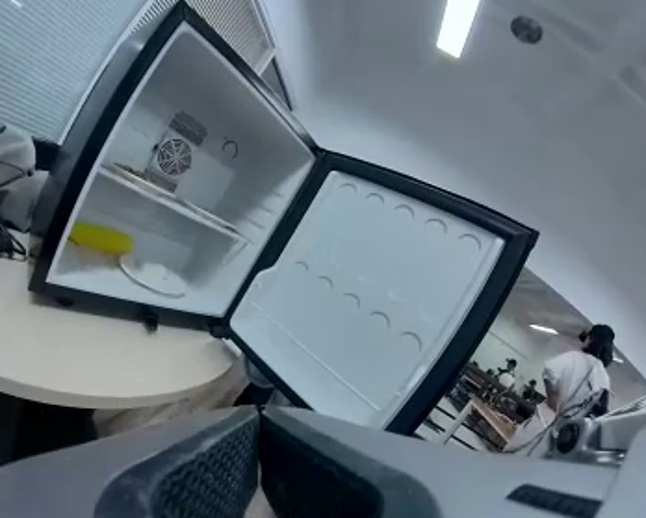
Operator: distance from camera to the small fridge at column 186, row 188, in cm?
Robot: Close to 58.9 cm.
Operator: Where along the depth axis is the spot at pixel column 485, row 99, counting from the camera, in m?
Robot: I'd say 2.586 m.
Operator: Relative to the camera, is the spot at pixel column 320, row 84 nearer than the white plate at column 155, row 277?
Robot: No
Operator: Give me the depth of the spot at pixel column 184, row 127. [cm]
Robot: It's 52.3 cm away.
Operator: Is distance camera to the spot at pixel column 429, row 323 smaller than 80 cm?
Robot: Yes
